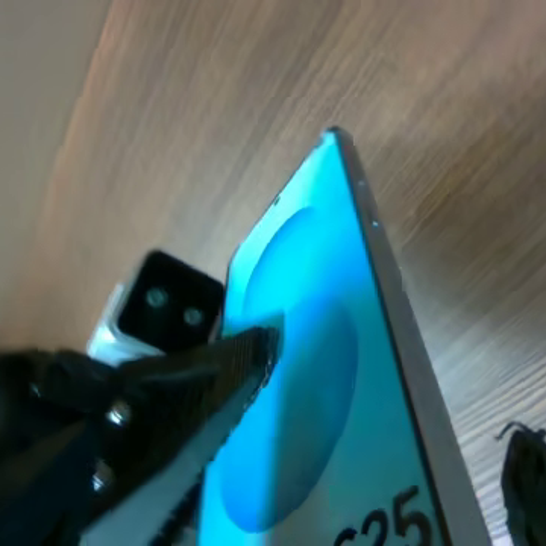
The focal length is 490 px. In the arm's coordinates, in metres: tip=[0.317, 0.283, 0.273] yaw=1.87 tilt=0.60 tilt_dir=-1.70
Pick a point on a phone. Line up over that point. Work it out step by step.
Phone: at (320, 349)
Going straight down, the gripper lands at: (305, 447)
Offset right in the picture: about -0.006 m (measured in the arm's xy plane; from this camera angle, the point appears right of the landing spot)
Offset up in the picture: about 0.014 m
Picture right, in the arm's axes = (cos(yaw), sin(yaw)) = (cos(1.87), sin(1.87)) = (-0.295, 0.956)
Picture up, in the arm's axes = (-sin(yaw), cos(yaw)) = (-0.956, -0.295)
Move = offset right * picture right + offset up * picture up = -0.006 * (-0.295, 0.956) + 0.014 * (-0.956, -0.295) = (-0.012, -0.010) m
New position = tip + move = (0.317, 0.283) + (-0.012, -0.010) = (0.305, 0.273) m
Length of the move = sqrt((-0.012)^2 + (-0.010)^2) = 0.016 m
Lined up already (within 0.02 m)? 0.016 < 0.02, so yes
